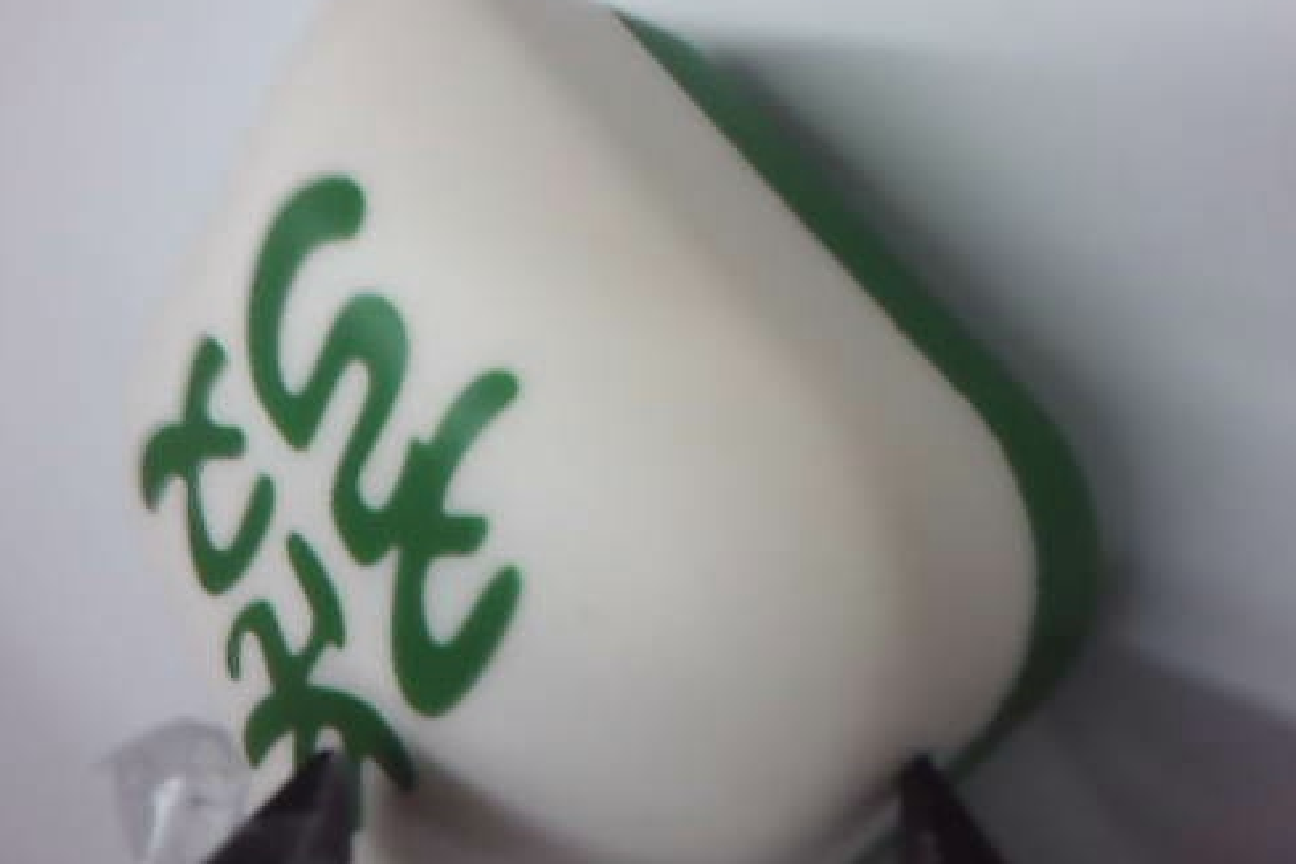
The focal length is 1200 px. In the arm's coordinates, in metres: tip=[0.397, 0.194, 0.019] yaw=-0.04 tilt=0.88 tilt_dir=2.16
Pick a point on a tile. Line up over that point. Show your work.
Tile: at (663, 457)
Where the gripper would land: (618, 762)
Offset right in the picture ≈ 0.002 m
Offset up in the picture ≈ 0.024 m
Picture right, in the arm's axes = (cos(yaw), sin(yaw)) = (cos(-0.04), sin(-0.04)) = (0.999, -0.040)
Picture up, in the arm's axes = (-sin(yaw), cos(yaw)) = (0.040, 0.999)
Move = offset right × picture right + offset up × picture up = 0.002 × (0.999, -0.040) + 0.024 × (0.040, 0.999) = (0.003, 0.024) m
Goal = tip + move = (0.397, 0.194) + (0.003, 0.024) = (0.400, 0.218) m
Length of the move = √(0.003² + 0.024²) = 0.024 m
Lined up already (within 0.02 m)? 0.024 ≥ 0.02, so no
